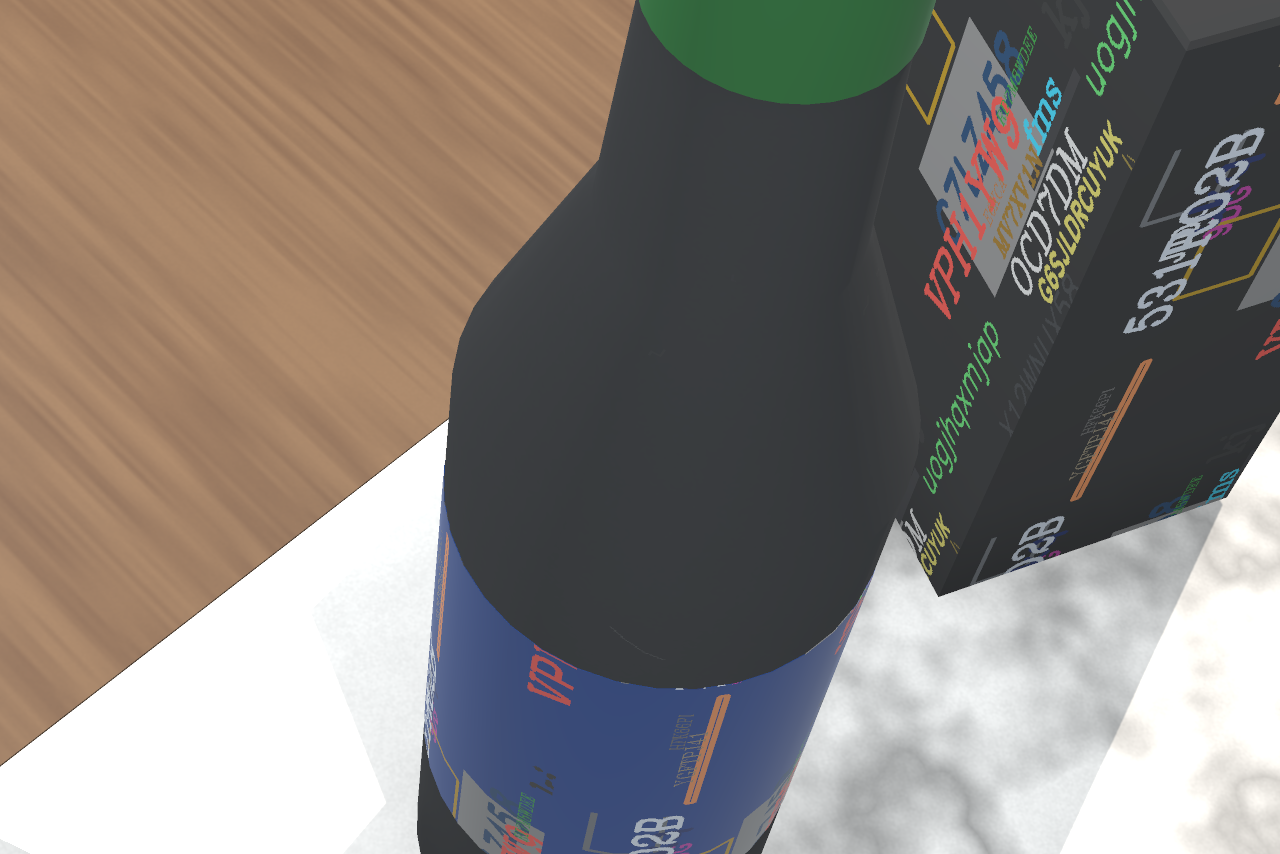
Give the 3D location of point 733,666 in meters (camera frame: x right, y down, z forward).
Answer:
(0.012, 0.030, 0.307)

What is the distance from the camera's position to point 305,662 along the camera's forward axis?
433 mm

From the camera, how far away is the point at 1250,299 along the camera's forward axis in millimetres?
398

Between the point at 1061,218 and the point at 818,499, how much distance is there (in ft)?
0.328

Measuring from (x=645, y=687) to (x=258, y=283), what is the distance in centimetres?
19.1

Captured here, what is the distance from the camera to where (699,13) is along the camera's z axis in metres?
0.229

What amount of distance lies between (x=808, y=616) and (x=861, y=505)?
1.9 cm

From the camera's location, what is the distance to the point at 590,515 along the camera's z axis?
286 millimetres

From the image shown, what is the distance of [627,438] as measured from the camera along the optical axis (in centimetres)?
27.8

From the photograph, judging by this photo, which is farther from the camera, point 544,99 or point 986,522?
point 544,99

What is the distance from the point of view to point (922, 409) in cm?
43.5

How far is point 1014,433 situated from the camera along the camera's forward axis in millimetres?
405

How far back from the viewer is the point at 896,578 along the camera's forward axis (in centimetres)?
45.6

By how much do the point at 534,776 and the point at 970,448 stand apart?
0.116 metres

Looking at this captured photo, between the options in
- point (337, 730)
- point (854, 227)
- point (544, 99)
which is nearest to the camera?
point (854, 227)

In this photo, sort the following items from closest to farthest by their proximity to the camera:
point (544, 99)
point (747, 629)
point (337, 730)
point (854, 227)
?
point (854, 227) < point (747, 629) < point (337, 730) < point (544, 99)

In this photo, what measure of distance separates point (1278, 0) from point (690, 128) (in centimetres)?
12.1

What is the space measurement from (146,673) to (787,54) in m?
0.238

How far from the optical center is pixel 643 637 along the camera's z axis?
29.9 centimetres

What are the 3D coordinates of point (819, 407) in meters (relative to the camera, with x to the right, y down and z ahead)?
(0.021, -0.002, 0.277)

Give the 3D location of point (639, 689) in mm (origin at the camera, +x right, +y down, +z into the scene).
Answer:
(0, 34, 311)

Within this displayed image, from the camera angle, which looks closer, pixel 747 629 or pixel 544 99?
pixel 747 629
